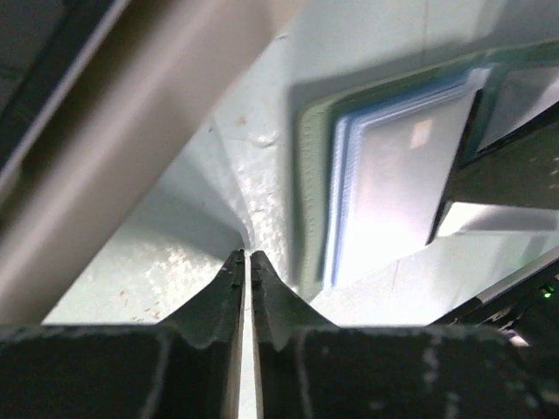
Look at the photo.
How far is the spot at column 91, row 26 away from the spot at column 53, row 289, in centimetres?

8.0 centimetres

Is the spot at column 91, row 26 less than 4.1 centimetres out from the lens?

Nope

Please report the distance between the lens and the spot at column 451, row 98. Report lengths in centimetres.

14.0 centimetres

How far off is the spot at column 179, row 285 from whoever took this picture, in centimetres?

14.3 centimetres

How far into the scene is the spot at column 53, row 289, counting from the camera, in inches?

4.5 inches

